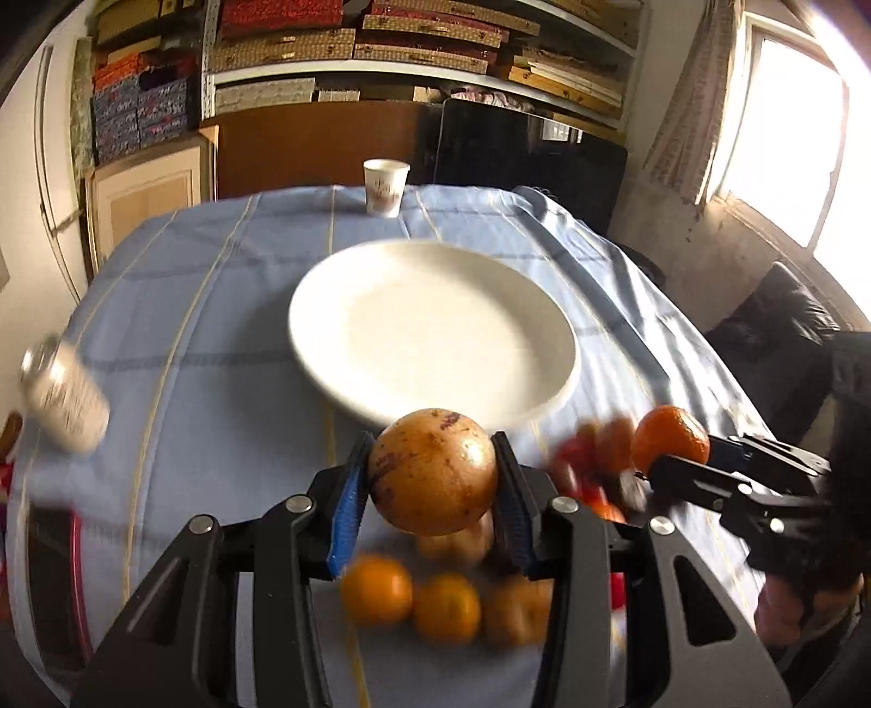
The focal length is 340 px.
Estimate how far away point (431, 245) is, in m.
0.375
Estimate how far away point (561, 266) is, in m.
0.471
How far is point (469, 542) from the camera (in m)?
0.162
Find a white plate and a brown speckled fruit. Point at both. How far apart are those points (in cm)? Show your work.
White plate: at (326, 375), depth ≈ 22.7 cm
Brown speckled fruit: at (434, 471), depth ≈ 9.3 cm
Offset in the image plane ≈ 7.7 cm
Depth offset = 22.7 - 9.3 = 13.4 cm
Distance = √(offset in the image plane² + depth offset²) = √(7.7² + 13.4²) = 15.5 cm
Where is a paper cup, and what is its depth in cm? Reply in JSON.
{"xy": [385, 188], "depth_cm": 46.5}
